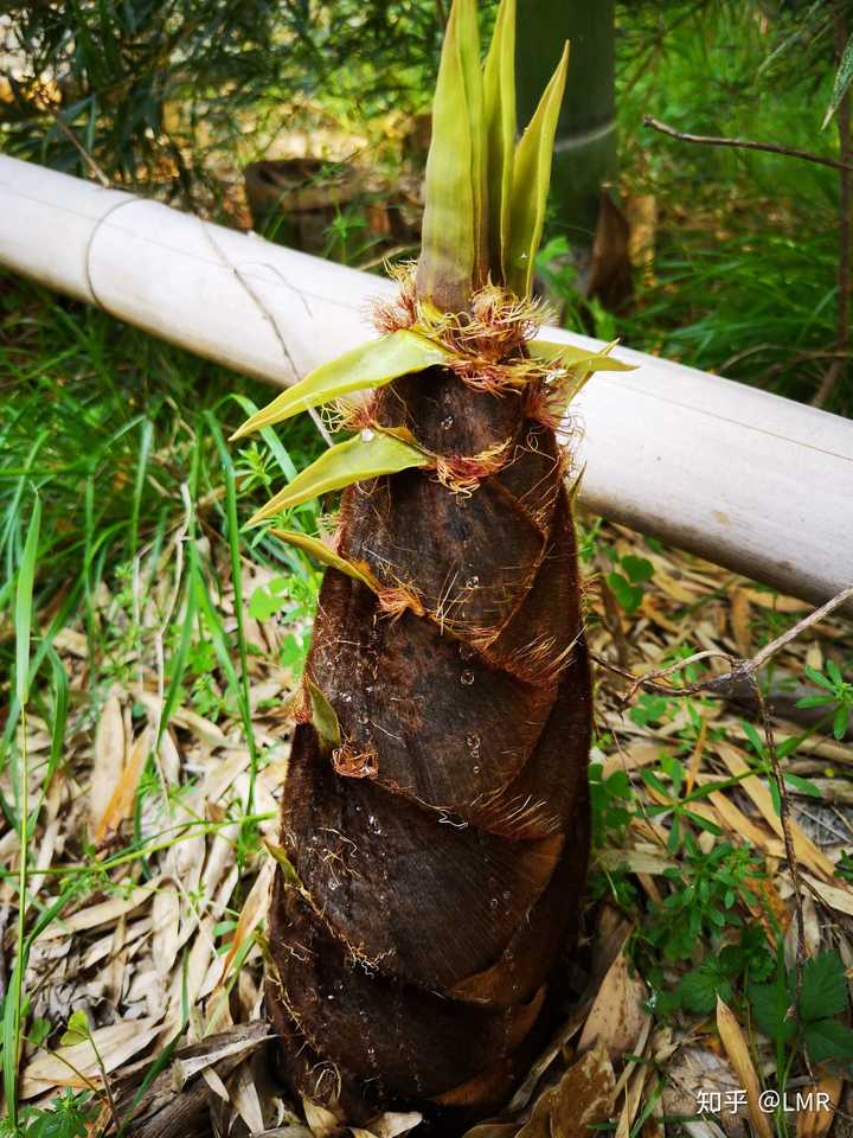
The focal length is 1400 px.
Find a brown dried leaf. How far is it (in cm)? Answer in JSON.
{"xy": [106, 760], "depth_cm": 84.4}
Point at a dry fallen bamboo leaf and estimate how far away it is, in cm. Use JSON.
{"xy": [87, 1057], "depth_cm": 69.8}
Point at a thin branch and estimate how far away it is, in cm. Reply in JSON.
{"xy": [78, 147], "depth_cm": 97.3}
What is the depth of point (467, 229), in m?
0.49
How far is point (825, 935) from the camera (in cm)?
69.0
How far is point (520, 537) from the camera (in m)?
0.52
